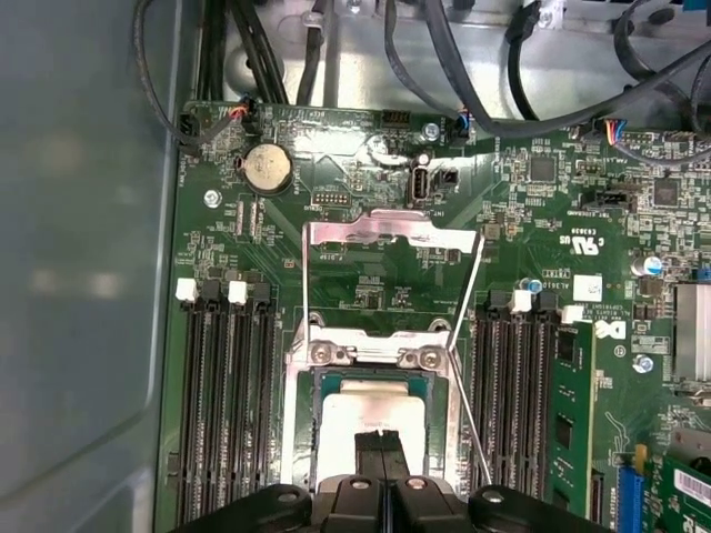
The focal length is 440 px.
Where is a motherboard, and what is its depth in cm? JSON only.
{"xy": [337, 232], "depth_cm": 14.9}
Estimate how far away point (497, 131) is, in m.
0.18
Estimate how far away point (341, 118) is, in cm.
19.6
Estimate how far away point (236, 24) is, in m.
0.21
